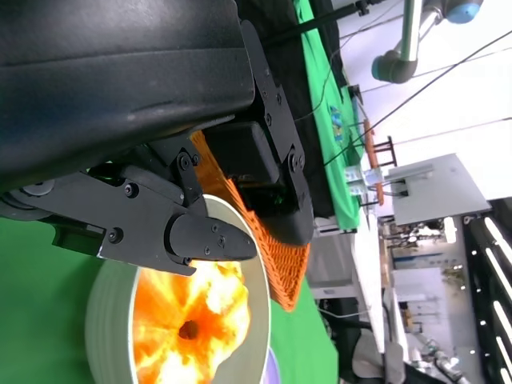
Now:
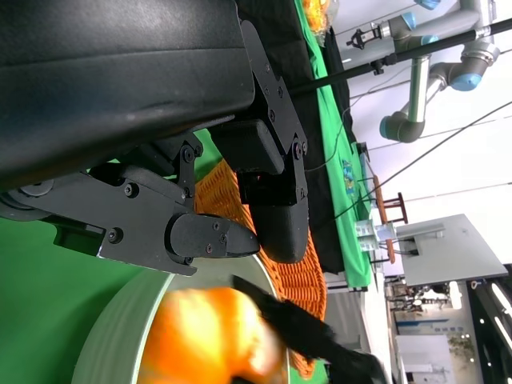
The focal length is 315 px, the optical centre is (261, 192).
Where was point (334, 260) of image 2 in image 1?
[325, 205]
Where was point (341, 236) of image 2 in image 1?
[330, 182]
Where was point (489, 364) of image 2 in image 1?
[478, 290]
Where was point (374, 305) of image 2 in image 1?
[364, 244]
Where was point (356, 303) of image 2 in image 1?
[347, 244]
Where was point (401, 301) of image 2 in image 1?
[397, 238]
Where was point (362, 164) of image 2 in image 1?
[354, 108]
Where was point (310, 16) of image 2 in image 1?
out of view
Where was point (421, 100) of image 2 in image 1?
[414, 37]
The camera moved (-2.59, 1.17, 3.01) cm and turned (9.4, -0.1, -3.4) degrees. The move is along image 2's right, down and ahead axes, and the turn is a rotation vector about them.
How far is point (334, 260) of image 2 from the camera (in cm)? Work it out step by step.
In image 1: (325, 205)
Lens distortion: small
Corrected for the turn = (325, 205) rotated by (-9.4, 0.1, 3.4) degrees = (325, 261)
Disparity in x = 325 - 334 = -9 px, too small to triangulate
Depth ~ 103.2 cm
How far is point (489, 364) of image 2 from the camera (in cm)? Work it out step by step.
In image 1: (478, 290)
Lens distortion: small
Corrected for the turn = (478, 290) rotated by (-9.4, 0.1, 3.4) degrees = (486, 365)
Disparity in x = 486 - 489 = -3 px, too small to triangulate
Depth ~ 492.0 cm
